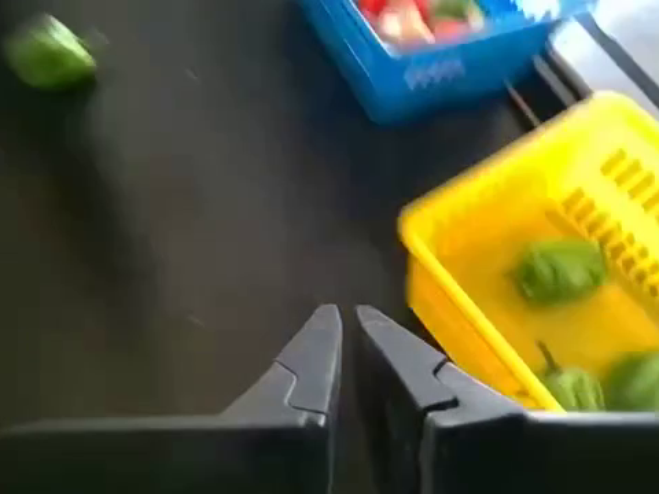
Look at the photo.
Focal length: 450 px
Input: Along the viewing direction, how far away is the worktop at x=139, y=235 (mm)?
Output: 198
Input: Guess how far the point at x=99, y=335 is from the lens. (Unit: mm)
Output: 176
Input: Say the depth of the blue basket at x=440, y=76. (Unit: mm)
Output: 213
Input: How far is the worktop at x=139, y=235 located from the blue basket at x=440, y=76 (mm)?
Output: 159
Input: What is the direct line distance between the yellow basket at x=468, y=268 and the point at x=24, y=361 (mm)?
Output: 187
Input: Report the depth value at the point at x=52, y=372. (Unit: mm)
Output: 168
